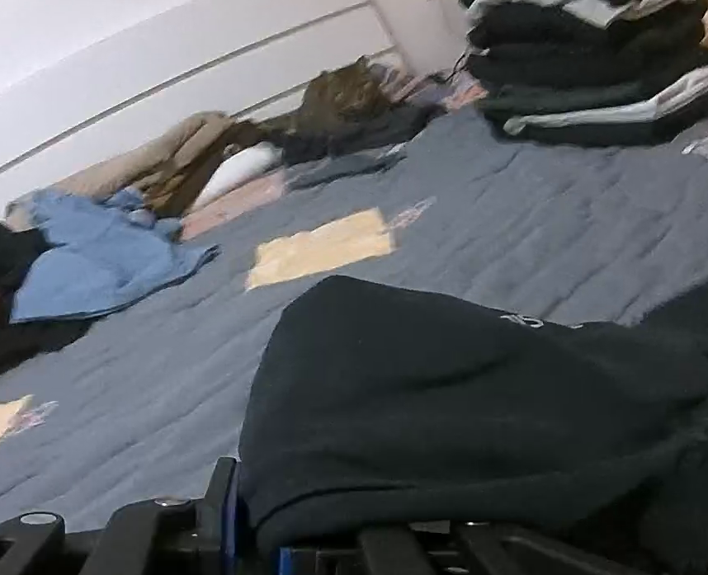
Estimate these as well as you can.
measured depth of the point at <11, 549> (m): 0.077
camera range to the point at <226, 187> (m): 1.227
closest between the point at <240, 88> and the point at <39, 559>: point at <39, 559>
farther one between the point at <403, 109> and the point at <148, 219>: point at <403, 109>
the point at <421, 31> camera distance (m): 1.847
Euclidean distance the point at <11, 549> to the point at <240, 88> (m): 1.681
